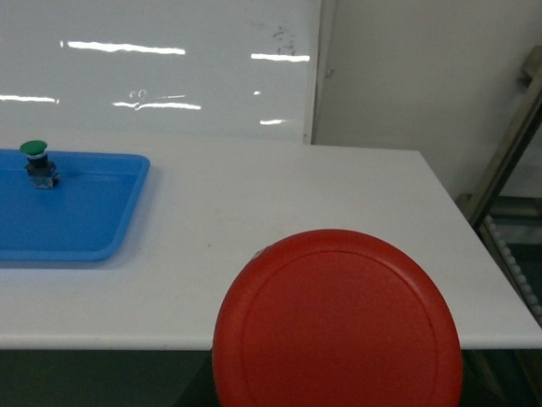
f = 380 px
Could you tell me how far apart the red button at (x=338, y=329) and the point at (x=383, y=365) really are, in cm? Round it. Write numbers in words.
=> One centimetre
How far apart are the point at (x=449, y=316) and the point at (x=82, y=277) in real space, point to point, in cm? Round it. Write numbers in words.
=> Fifty-two centimetres
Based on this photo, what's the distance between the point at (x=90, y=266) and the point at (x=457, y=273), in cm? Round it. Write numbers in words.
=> Fifty-four centimetres
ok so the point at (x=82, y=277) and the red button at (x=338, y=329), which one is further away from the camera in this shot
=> The point at (x=82, y=277)
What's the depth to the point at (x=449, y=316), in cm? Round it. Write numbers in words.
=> Seven centimetres
